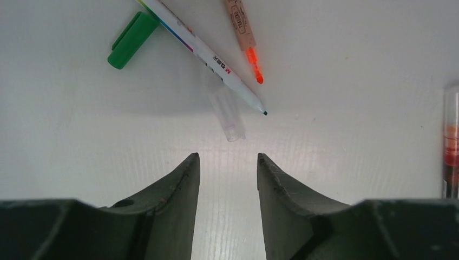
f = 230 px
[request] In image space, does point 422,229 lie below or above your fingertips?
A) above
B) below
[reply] B
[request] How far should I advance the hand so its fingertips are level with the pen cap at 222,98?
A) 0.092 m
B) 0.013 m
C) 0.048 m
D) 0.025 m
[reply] C
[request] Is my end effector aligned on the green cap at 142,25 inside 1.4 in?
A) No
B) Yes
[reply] A
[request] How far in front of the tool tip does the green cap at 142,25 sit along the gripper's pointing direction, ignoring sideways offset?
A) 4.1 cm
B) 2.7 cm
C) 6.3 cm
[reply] C
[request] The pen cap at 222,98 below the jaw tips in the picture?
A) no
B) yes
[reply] A
